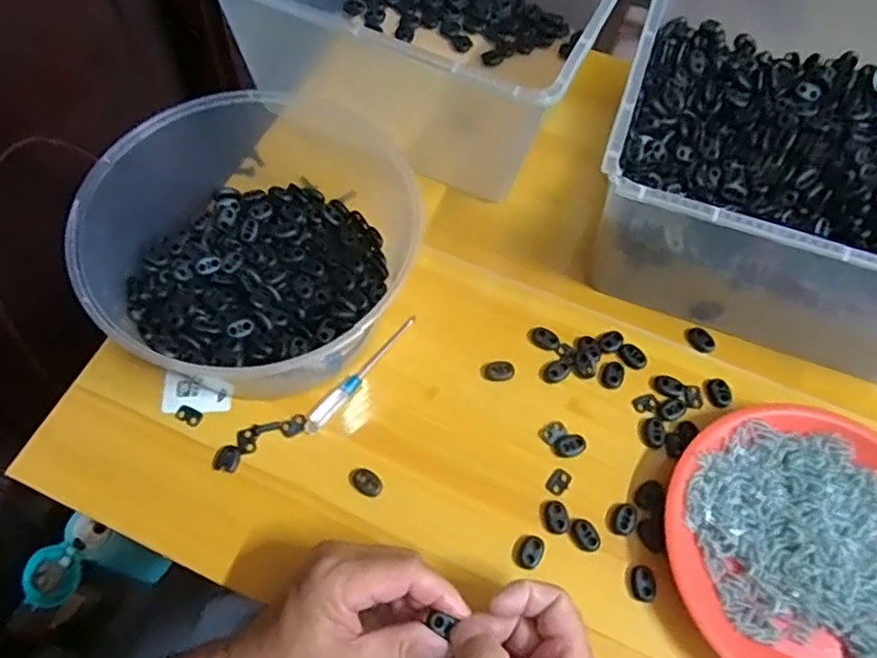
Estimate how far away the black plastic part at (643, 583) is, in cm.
42.5
